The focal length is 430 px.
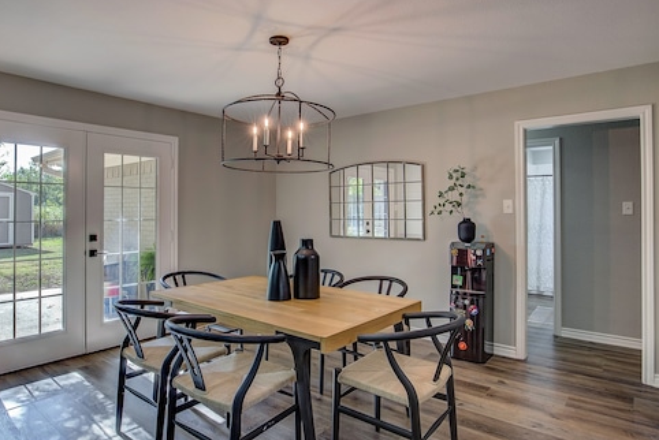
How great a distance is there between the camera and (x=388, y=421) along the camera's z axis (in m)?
2.63

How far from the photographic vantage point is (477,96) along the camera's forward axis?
395 cm

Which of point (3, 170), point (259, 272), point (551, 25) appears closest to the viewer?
point (551, 25)

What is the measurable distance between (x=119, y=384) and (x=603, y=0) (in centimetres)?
336

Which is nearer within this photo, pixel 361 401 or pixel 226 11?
pixel 226 11

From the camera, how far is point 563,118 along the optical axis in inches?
139

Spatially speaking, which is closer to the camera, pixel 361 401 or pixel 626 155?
pixel 361 401

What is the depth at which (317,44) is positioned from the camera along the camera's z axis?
108 inches

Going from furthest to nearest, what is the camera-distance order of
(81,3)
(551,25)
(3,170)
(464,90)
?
1. (464,90)
2. (3,170)
3. (551,25)
4. (81,3)

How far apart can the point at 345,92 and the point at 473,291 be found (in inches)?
81.3

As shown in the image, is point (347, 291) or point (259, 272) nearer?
point (347, 291)

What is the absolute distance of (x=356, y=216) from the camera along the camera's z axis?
481 centimetres

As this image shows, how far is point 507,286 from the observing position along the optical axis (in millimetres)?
3836

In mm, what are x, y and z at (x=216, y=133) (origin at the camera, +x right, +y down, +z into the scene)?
(-1286, -991, 4799)

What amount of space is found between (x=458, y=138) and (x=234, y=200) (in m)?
2.57

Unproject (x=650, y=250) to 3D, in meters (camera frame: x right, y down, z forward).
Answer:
(2.32, 0.22, 3.23)

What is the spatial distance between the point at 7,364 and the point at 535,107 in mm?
4726

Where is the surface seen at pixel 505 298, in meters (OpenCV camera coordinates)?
(1.53, 0.68, 3.86)

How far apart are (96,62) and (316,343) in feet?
8.34

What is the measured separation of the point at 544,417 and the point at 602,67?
2.52m

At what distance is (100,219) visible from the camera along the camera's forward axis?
12.4ft

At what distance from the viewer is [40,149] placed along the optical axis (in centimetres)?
340

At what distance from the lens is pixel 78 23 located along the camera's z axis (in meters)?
2.38
